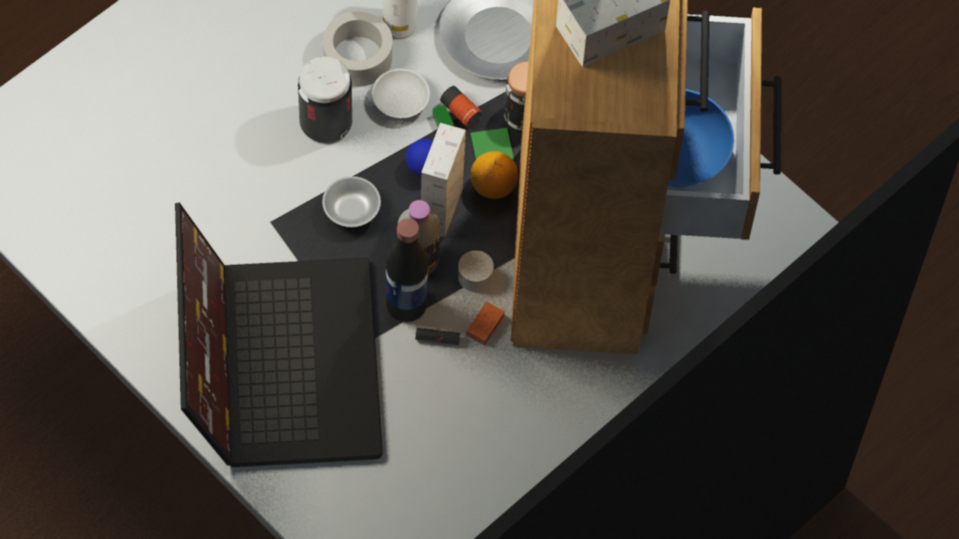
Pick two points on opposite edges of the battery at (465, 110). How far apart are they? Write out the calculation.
Actual size ~ 6.9 cm
Edge pixels: (445, 91), (477, 121)
Apparent size = sqrt((477 - 445)**2 + (121 - 91)**2) = 44 px
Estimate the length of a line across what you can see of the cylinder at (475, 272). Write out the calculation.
Actual size ~ 6.0 cm
Edge pixels: (475, 251), (475, 291)
Apparent size = 291 - 251 = 40 px
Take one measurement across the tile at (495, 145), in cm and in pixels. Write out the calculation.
Actual size ~ 5.6 cm
Edge pixels: (473, 149), (509, 143)
Apparent size = sqrt((509 - 473)**2 + (149 - 143)**2) = 36 px
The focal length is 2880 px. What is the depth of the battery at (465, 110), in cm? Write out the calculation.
Distance = focal length * actual size / apparent size = 2880 * 6.9 / 44 = 451.6 cm
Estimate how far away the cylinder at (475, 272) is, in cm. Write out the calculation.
Distance = focal length * actual size / apparent size = 2880 * 6.0 / 40 = 432.0 cm
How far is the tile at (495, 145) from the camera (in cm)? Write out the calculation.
Distance = focal length * actual size / apparent size = 2880 * 5.6 / 36 = 448.0 cm
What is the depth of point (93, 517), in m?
4.876
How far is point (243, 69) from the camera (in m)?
4.430
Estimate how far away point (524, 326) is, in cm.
415.8
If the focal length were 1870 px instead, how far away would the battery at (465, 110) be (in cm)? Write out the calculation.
Distance = focal length * actual size / apparent size = 1870 * 6.9 / 44 = 293.2 cm
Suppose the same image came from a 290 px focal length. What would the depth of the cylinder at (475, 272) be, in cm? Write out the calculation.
Distance = focal length * actual size / apparent size = 290 * 6.0 / 40 = 43.5 cm
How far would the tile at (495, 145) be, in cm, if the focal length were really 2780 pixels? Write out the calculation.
Distance = focal length * actual size / apparent size = 2780 * 5.6 / 36 = 432.4 cm
